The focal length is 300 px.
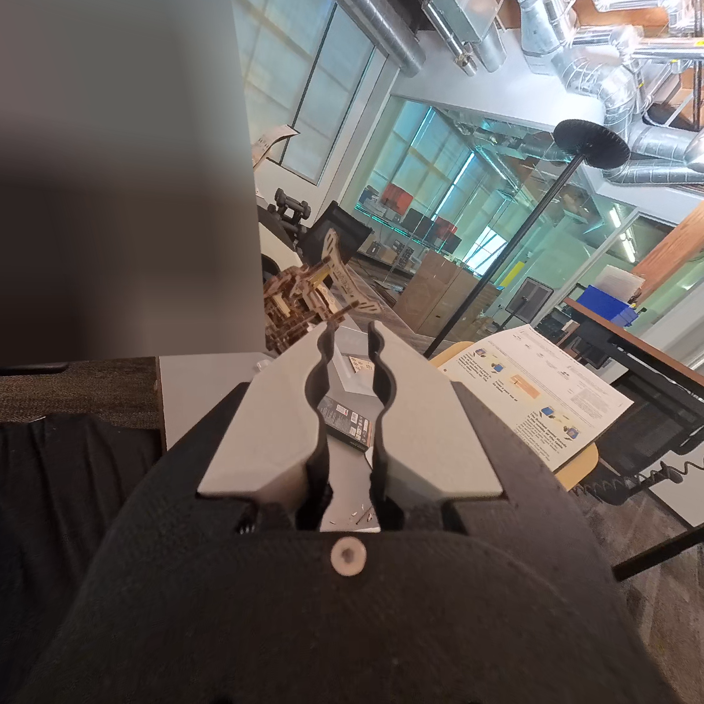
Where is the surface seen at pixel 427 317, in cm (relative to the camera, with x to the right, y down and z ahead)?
(96.2, -43.8, 377.2)

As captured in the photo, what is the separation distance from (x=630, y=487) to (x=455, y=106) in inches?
167.00

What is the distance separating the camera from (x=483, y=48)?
304.2cm

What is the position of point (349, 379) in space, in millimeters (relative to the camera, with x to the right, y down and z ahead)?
(-6, 82, 874)

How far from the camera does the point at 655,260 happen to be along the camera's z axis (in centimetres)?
215.8

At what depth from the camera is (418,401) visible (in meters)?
0.09

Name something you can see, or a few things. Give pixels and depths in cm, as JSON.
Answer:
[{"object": "instruction sheet", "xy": [533, 396], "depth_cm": 60.5}]

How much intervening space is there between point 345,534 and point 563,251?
4810 mm

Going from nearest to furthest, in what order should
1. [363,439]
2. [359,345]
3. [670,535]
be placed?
[363,439], [359,345], [670,535]

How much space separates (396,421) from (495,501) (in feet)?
0.09

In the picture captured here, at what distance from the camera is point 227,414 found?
81 millimetres

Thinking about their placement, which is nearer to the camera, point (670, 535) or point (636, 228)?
point (670, 535)

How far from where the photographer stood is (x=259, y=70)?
3.93m

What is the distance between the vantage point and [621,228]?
329.8 centimetres

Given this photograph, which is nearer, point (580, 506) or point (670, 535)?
point (580, 506)

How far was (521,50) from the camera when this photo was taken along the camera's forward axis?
10.018 feet

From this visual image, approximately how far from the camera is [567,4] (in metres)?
2.21

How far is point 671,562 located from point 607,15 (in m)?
4.54
